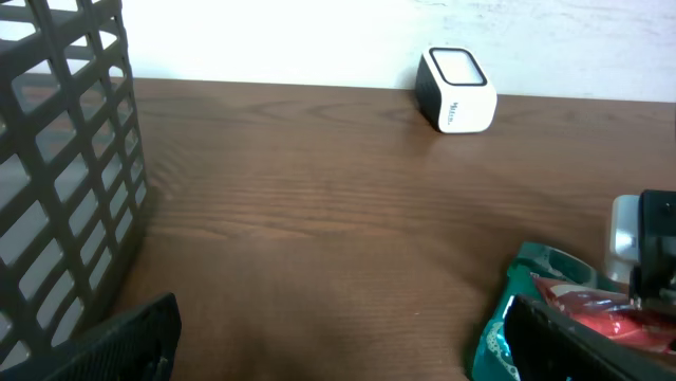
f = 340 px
To grasp the teal packet at (541,259), the jaws have to slide right.
Depth-wise, along the approach, the teal packet at (541,259) lies in front of the fingers by 14.9 cm.
